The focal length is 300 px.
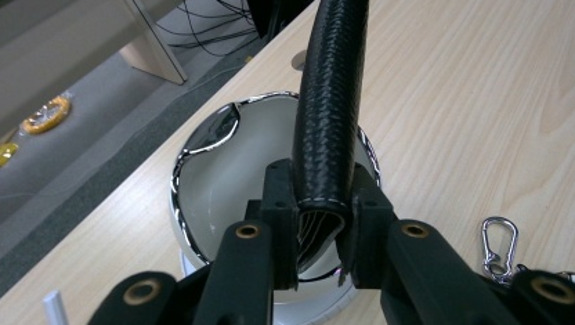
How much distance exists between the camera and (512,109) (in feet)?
0.868

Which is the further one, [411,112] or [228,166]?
[411,112]

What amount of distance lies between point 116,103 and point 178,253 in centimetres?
168.2

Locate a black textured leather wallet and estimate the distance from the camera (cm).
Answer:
[328, 114], 8.9 cm

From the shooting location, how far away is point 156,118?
1.481 m

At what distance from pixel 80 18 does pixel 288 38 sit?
1.119m

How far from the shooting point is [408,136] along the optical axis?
0.276 metres

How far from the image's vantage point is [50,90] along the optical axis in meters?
1.132

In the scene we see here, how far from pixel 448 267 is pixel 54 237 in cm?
150.7

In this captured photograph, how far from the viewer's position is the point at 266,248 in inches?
2.56

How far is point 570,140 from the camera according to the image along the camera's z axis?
23.9 cm

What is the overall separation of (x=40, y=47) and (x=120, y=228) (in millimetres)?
1151

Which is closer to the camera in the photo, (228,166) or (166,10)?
(228,166)

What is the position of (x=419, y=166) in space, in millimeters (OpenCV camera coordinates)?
(113, 4, 255)

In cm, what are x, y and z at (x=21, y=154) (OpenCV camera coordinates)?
(-142.6, -4.5, 160.2)

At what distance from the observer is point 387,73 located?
0.327 m

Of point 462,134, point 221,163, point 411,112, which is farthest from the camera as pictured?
point 411,112

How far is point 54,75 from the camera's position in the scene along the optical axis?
112.4 cm
